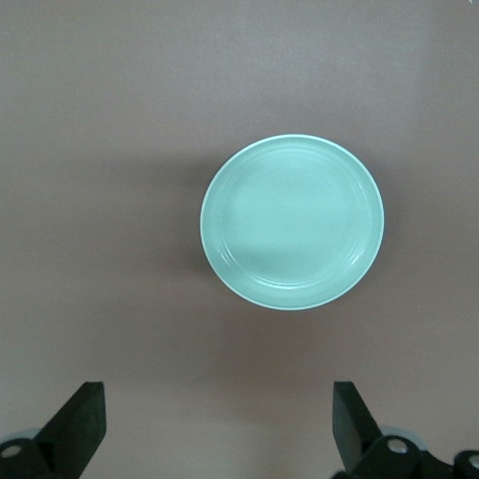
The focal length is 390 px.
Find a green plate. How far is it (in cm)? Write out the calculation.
Position in the image: (291, 225)
Endpoints: (201, 222), (383, 222)
Apparent size = 383 - 201 = 182 px
Physical size ~ 19.6 cm
Depth = focal length * physical size / apparent size = 390 * 19.6 / 182 = 42.0 cm
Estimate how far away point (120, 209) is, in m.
0.45
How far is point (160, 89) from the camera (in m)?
0.40
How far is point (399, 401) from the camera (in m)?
0.51
